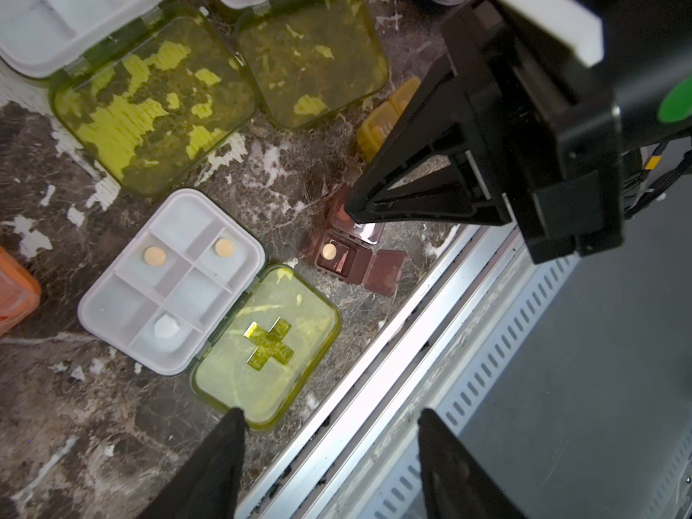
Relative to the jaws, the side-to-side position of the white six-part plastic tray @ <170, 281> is 0.092 meters left.
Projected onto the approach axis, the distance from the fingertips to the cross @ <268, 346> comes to 0.096 meters.
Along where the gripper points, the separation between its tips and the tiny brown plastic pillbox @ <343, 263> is 0.117 meters.
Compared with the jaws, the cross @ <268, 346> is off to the left.
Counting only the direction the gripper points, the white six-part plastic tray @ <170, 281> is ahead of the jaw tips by 0.082 meters.
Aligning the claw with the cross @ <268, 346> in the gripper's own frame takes 0.044 meters left and 0.058 meters down.
